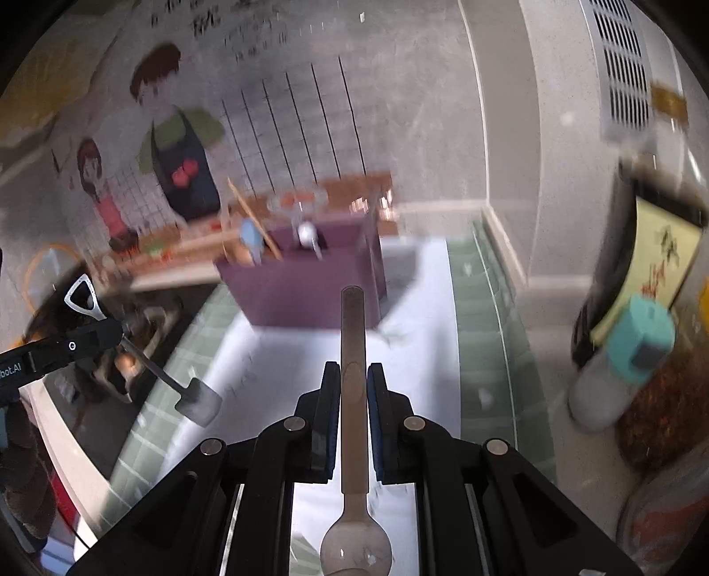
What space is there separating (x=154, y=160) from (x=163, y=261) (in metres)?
0.278

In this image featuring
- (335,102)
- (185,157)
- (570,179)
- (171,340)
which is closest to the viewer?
(570,179)

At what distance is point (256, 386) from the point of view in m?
0.282

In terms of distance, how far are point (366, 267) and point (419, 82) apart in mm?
276

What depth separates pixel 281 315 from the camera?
319mm

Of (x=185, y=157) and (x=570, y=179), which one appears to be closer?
(x=570, y=179)

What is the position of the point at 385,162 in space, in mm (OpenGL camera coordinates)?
(48, 208, -368)

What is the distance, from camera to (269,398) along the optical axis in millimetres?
267

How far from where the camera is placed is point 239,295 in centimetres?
31.3

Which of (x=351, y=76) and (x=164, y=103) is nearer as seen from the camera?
(x=351, y=76)

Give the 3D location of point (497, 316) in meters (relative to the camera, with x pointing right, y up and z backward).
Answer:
(0.160, -0.017, -0.273)

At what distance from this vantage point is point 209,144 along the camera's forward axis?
0.380m

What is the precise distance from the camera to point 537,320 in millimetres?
244

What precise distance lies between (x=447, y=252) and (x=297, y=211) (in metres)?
0.262

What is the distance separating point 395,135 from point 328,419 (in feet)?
1.252

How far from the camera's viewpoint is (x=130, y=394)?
290 mm

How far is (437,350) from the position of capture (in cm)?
26.8

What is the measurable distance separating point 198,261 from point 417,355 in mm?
543

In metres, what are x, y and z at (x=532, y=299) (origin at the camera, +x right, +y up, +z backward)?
(0.179, 0.002, -0.230)

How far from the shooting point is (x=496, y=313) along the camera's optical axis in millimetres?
277

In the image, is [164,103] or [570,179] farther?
[164,103]

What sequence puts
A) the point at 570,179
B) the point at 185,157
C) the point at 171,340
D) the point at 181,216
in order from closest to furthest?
the point at 570,179, the point at 171,340, the point at 185,157, the point at 181,216

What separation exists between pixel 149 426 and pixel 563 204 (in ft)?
1.680
